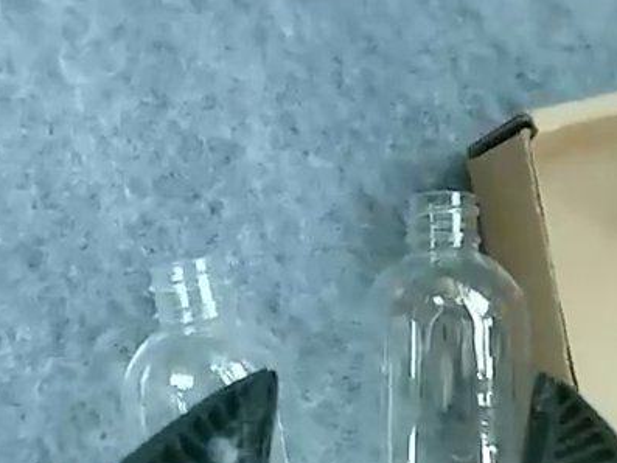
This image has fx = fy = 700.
Q: Out of pixel column 440, row 36 and pixel column 449, row 250, which is closer in?
A: pixel column 449, row 250
Q: is the camera less than 0.12 meters away from pixel column 100, row 123
Write 1 for yes and 0 for no.
A: 0
Q: Distance of pixel column 210, row 78 from the lens?
A: 0.192 meters
Q: Checking: how far is pixel column 157, row 309 from pixel column 100, row 123?
A: 0.051 meters
Q: Compute the depth of pixel column 59, row 34 in camera coordinates.
A: 0.188 meters
Q: Say the depth of pixel column 356, row 313.
A: 0.190 meters
Q: From pixel column 356, row 313, how far is pixel column 59, row 34?
A: 0.106 meters
Q: What's the 3D distance pixel column 210, row 78 to pixel column 449, row 250?
A: 0.079 meters
